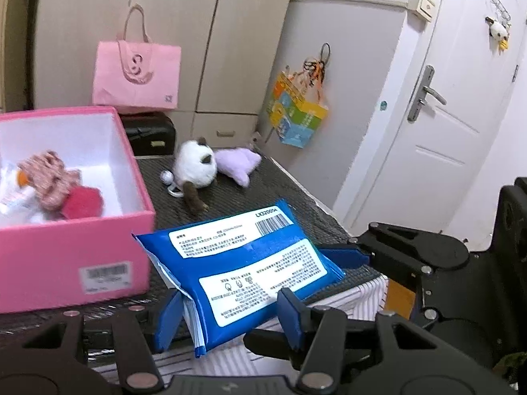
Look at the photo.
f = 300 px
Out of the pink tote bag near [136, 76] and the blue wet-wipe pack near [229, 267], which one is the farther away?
the pink tote bag

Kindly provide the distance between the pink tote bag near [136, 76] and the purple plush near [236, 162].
689 mm

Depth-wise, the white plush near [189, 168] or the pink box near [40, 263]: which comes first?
the pink box

